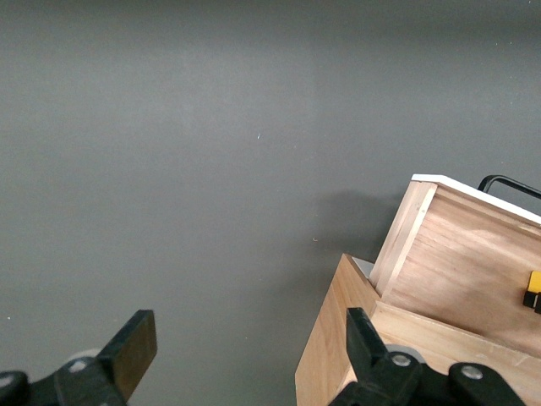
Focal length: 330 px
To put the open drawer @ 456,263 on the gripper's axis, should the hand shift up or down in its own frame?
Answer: down
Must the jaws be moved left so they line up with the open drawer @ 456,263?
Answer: no
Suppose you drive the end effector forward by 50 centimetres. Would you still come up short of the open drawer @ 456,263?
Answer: no
